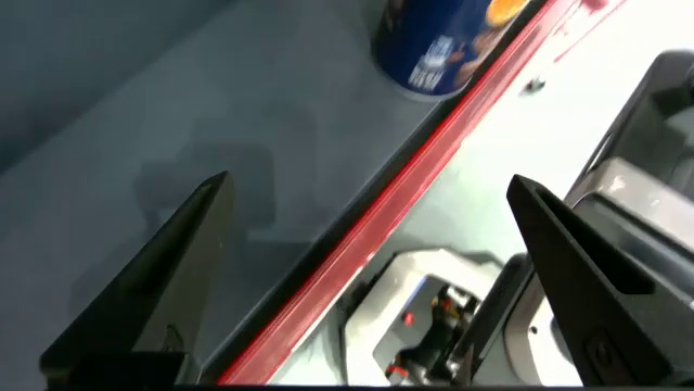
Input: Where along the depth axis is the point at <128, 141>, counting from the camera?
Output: Measured from the camera, the point at <128, 141> is 18.9cm away.
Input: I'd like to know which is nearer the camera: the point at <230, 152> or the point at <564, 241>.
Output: In this photo, of the point at <230, 152> and the point at <564, 241>, the one closer to the camera is the point at <564, 241>.
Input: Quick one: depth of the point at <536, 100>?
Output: The distance between the lens and the point at <536, 100> is 139.8cm.
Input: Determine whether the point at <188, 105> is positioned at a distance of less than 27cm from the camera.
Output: Yes
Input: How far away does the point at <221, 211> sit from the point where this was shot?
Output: The point at <221, 211> is at a depth of 11.7cm.
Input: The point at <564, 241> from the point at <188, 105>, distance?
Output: Going straight from the point at <564, 241> to the point at <188, 105> covers 19.2cm.
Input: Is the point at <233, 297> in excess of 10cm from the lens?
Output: Yes
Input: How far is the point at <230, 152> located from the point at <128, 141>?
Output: Straight-line distance, the point at <230, 152> to the point at <128, 141>: 5.3cm.
